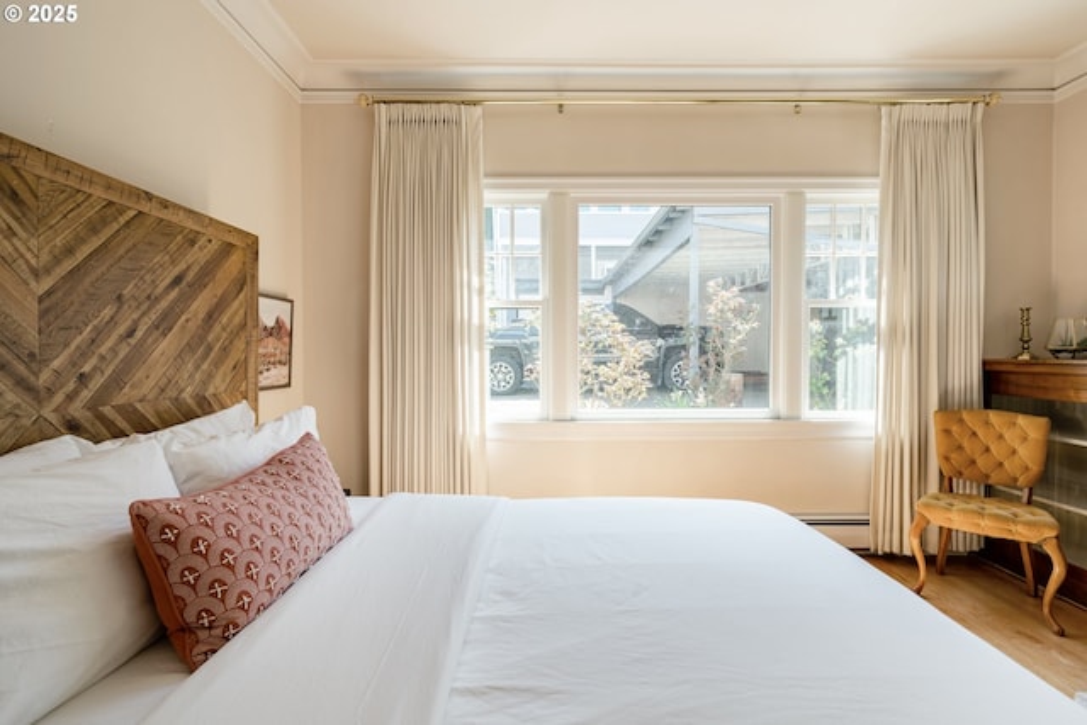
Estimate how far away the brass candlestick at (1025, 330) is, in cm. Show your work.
Edges: (1025, 306), (1024, 360)
True span ≈ 28.8 cm
Span in the image = √((1025 - 1024)² + (360 - 306)²) = 54 px
Focal length ≈ 520 px
Depth = focal length · true span / span in the image = 520 · 28.8 / 54 = 277.3 cm
